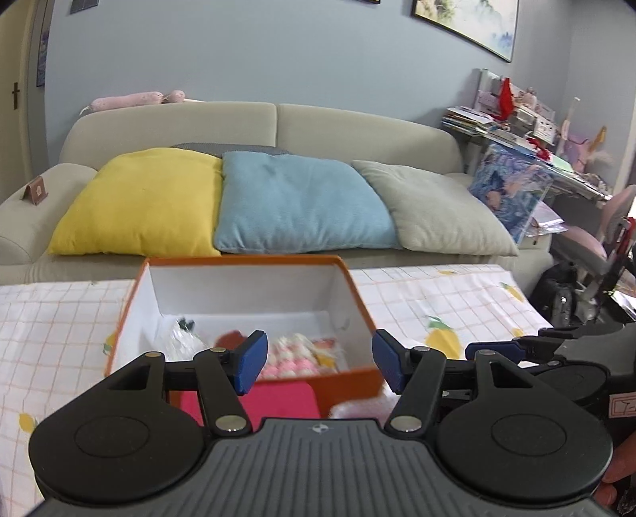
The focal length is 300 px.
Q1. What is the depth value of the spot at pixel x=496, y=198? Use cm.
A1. ~92.8 cm

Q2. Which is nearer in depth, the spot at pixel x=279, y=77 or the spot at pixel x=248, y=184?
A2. The spot at pixel x=248, y=184

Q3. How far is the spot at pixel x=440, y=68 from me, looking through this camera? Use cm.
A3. ~131.9 cm

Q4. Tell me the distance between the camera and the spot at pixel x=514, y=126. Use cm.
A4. ~138.0 cm

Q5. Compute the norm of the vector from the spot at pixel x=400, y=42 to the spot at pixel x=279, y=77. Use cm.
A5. ~66.2 cm

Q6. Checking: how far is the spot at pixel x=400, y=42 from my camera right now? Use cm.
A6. ~120.1 cm

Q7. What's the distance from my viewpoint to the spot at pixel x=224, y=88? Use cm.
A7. ~115.4 cm

